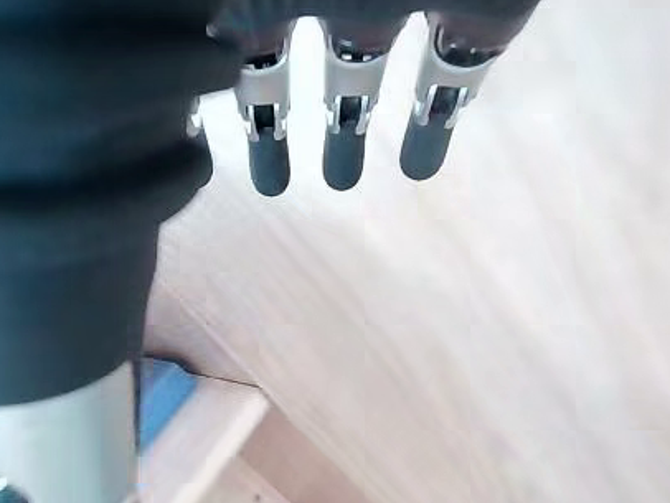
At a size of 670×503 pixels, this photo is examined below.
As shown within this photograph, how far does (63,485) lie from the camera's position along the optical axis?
0.066m

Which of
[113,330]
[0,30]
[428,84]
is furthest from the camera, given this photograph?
[428,84]

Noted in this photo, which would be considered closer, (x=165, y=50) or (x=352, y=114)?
(x=165, y=50)

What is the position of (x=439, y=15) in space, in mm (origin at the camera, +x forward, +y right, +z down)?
(119, 20, -47)

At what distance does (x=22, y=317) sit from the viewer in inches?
2.10

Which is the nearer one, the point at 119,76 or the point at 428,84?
the point at 119,76

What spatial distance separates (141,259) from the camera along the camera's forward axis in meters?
0.062

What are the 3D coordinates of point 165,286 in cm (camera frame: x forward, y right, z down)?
(42.7, -14.3, 2.8)

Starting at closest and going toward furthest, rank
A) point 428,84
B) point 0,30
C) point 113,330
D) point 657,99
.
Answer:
1. point 0,30
2. point 113,330
3. point 428,84
4. point 657,99

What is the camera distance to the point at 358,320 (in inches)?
14.02

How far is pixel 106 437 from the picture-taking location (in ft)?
0.224

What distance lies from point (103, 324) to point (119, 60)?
0.031 metres

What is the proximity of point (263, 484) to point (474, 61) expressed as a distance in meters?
0.613

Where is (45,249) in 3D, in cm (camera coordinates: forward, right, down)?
(5.0, -2.9, 0.0)

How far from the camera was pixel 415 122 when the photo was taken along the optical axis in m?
0.170

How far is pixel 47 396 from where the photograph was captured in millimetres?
59

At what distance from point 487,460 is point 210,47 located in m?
0.396

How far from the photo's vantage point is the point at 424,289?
1.026 feet

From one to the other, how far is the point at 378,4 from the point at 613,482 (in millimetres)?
359

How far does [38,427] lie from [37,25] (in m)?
0.047

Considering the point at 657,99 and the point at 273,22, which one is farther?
the point at 657,99

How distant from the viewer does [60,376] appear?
0.059 metres
